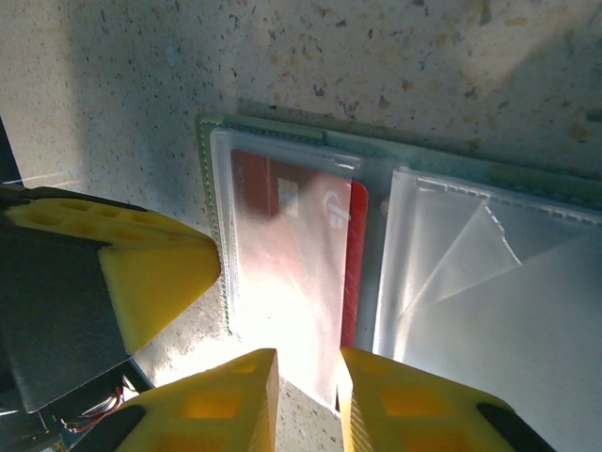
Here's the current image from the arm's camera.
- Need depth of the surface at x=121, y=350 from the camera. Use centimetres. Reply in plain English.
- That's 10.9 cm.
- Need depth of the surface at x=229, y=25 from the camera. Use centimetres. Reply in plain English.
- That's 11.9 cm.
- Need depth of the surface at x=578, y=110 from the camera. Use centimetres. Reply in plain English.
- That's 6.4 cm.
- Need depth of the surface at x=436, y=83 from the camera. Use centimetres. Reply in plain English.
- That's 7.9 cm.
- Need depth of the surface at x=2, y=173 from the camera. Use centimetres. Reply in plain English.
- That's 50.9 cm.
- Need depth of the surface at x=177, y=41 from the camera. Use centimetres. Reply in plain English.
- That's 14.3 cm.
